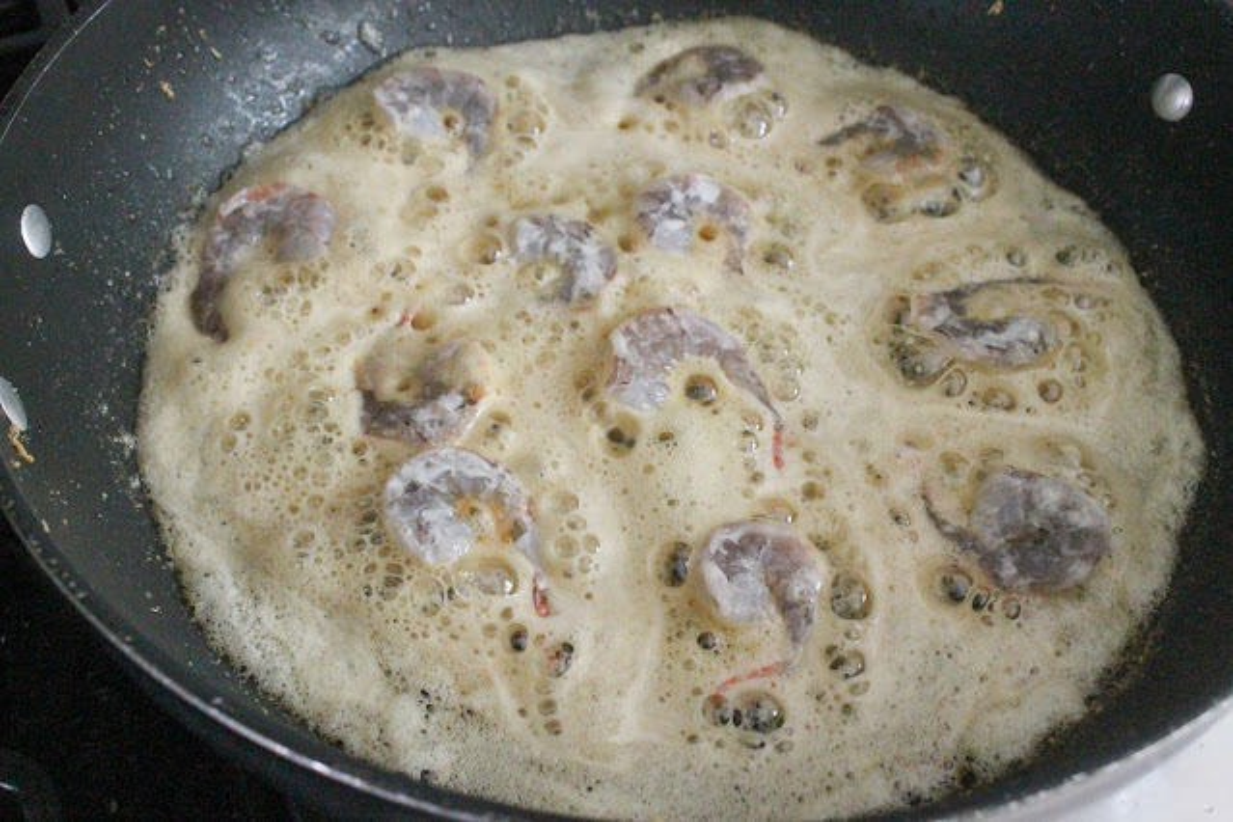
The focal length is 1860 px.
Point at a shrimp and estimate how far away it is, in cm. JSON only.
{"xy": [1031, 531], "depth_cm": 50.7}
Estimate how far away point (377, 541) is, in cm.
50.5
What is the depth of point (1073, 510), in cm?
50.5
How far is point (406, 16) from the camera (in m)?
0.613
